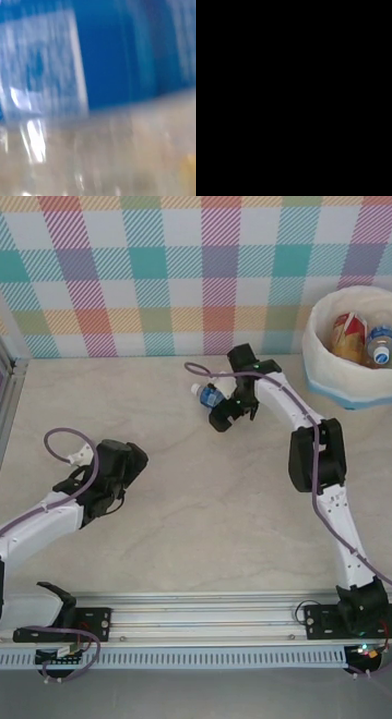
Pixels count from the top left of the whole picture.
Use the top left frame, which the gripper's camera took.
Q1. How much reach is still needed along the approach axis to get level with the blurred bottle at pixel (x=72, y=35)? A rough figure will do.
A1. 1 in in the pointing direction.

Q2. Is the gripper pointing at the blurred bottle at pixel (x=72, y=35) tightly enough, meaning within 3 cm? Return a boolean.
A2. False

